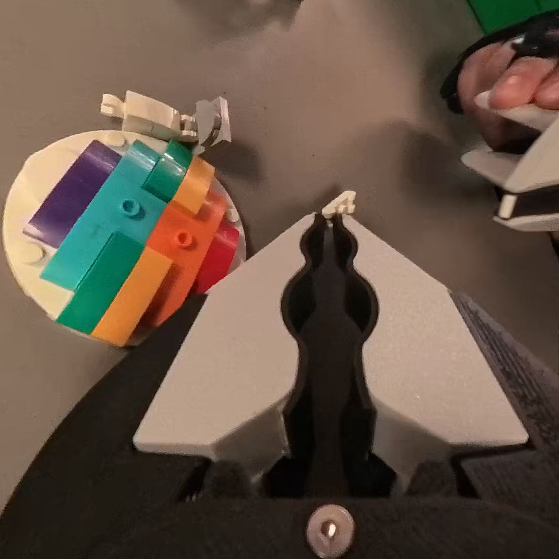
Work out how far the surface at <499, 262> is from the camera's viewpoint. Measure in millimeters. 260 mm
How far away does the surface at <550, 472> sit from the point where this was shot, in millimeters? 57 mm
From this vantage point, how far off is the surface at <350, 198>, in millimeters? 154 mm
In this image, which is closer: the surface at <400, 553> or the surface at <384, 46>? the surface at <400, 553>
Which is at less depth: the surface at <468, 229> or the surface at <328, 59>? the surface at <328, 59>
